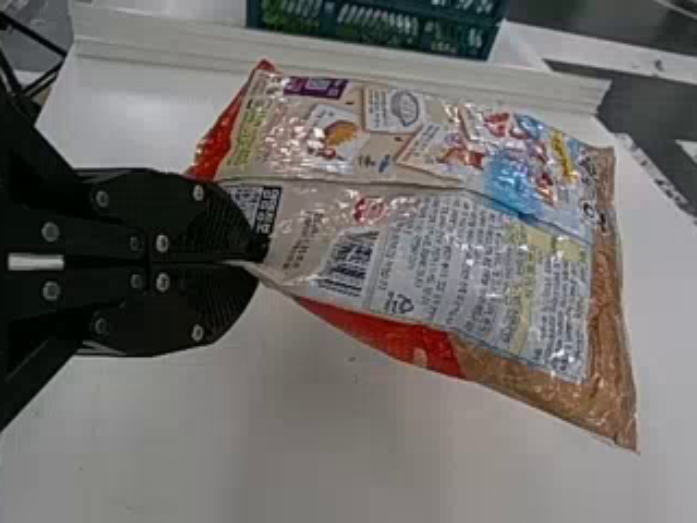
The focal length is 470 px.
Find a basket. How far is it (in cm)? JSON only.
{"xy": [449, 27], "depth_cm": 56.4}
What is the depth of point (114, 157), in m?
0.361
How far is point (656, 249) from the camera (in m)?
0.439
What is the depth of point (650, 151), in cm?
238.7
